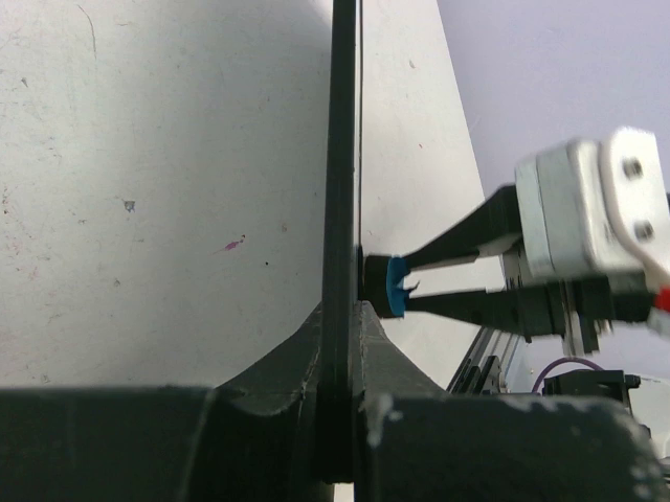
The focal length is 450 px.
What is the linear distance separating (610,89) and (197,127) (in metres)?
0.590

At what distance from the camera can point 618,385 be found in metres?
0.396

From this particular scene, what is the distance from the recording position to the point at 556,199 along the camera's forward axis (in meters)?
0.135

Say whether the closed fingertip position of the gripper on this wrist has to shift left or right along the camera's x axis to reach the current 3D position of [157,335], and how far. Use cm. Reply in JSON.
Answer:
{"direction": "left", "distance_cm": 7.5}

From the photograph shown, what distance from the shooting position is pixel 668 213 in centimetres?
13.5

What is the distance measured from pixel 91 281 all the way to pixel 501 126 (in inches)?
24.82

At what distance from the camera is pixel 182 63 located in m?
0.219

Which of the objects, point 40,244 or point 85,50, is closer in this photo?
point 40,244

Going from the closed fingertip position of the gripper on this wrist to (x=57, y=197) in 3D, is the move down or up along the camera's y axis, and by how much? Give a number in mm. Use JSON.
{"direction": "up", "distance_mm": 37}

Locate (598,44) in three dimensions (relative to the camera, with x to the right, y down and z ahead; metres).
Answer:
(0.351, -0.275, 0.579)

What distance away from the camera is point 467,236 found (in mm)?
223

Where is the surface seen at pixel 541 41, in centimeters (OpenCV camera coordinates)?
(28.8, -29.2, 61.1)

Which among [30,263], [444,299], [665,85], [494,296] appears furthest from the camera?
[665,85]

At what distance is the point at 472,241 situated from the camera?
0.220 meters

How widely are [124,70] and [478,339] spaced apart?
1.517 ft

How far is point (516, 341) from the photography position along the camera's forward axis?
679mm

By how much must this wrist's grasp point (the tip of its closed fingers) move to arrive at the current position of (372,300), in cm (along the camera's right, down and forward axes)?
(1.6, 0.9, 10.1)

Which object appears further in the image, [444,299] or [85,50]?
[444,299]

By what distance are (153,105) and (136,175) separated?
0.035 m

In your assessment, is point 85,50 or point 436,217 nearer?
point 85,50

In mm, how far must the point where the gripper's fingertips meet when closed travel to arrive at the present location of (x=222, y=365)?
87

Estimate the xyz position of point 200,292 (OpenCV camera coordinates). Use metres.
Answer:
(-0.059, 0.018, 0.205)

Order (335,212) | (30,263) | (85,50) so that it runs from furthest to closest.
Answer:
(85,50) → (30,263) → (335,212)

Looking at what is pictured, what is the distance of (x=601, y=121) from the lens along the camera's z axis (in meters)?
0.598

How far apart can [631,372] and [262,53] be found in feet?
2.330

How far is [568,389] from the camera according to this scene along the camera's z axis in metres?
0.418

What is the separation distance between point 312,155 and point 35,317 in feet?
0.624
